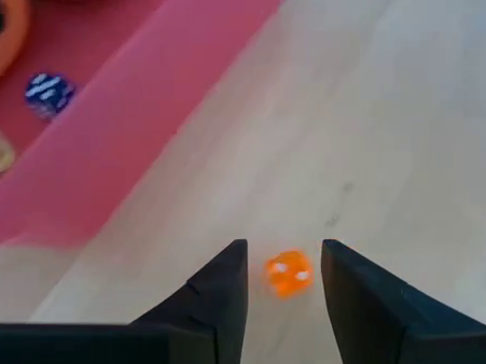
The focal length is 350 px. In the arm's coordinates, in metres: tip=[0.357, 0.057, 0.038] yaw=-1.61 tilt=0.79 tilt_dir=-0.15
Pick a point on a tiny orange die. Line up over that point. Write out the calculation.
Tiny orange die: pixel (286, 270)
Spot straight below the gripper: (267, 274)
Offset right in the image ~ 0.007 m
Offset up in the image ~ 0.001 m
Image right, in the arm's axes = (cos(yaw), sin(yaw)) = (cos(-1.61), sin(-1.61)) = (-0.039, -0.999)
Image up, in the arm's axes = (-sin(yaw), cos(yaw)) = (0.999, -0.039)
Move = offset right * image right + offset up * image up = 0.007 * (-0.039, -0.999) + 0.001 * (0.999, -0.039) = (0.001, -0.007) m
Target = tip + move = (0.357, 0.057) + (0.001, -0.007) = (0.358, 0.050) m
Distance to move = sqrt(0.001**2 + (-0.007)**2) = 0.007 m
Lined up to begin with (within 0.02 m)? 0.007 < 0.02, so yes
